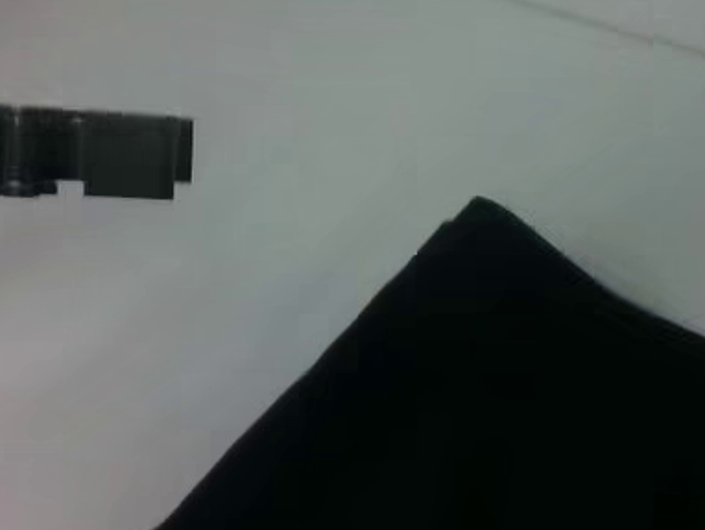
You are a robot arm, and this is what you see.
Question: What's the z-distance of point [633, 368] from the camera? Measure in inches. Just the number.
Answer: 12.0

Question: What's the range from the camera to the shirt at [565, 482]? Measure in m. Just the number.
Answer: 0.284

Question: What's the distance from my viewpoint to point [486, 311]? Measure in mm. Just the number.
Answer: 333

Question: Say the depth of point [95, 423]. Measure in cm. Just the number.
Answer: 36.8

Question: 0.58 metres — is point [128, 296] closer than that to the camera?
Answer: Yes.

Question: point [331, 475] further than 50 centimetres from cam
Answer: No.

